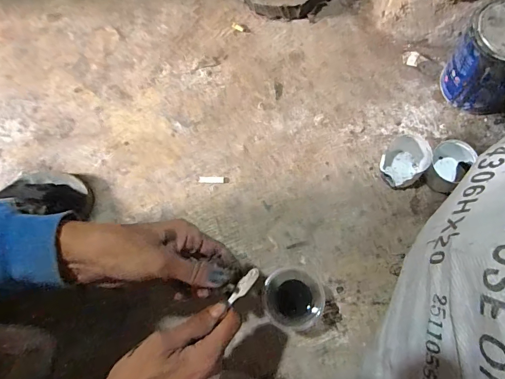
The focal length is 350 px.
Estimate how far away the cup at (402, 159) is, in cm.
52.7
